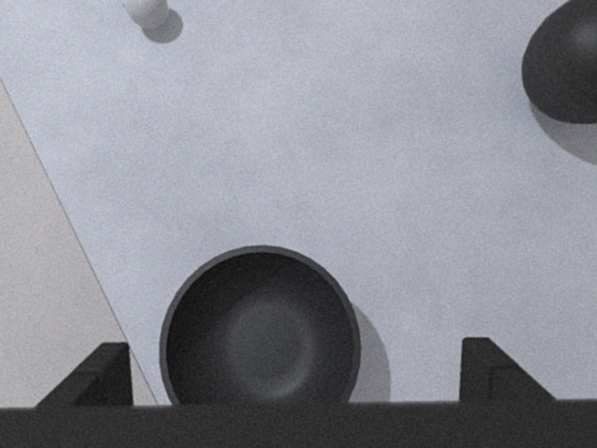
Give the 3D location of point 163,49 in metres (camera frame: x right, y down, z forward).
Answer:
(-0.076, -0.097, 0.226)

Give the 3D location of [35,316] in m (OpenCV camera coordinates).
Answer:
(-0.128, 0.045, 0.196)

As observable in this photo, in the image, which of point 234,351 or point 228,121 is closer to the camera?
point 234,351

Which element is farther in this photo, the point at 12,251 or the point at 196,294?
the point at 12,251

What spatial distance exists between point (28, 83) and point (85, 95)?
1.36 inches

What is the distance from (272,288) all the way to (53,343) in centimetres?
10.9

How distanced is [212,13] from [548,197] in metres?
0.20

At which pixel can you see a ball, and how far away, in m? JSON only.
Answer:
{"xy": [564, 63], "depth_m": 0.167}

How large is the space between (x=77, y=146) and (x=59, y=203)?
32mm

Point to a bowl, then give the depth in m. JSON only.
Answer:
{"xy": [259, 332], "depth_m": 0.187}

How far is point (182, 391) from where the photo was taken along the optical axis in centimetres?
16.6

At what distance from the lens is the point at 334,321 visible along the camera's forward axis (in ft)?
0.58

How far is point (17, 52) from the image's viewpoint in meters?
0.23

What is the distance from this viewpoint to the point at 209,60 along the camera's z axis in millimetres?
223

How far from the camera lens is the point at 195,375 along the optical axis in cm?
17.5

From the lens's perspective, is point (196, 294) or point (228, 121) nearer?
point (196, 294)

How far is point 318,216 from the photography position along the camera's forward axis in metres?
0.20

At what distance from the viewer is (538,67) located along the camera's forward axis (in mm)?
178

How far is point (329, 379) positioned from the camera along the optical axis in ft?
0.56
